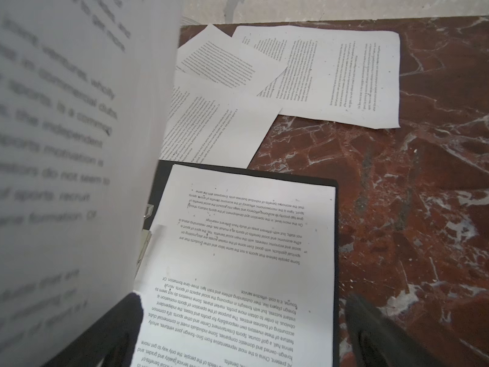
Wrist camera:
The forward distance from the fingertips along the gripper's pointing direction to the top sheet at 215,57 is 38.8 centimeters.
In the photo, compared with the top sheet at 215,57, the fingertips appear lower.
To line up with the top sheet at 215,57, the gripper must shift left.
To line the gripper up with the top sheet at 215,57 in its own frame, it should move 4.4 centimeters to the left and 11.3 centimeters up.
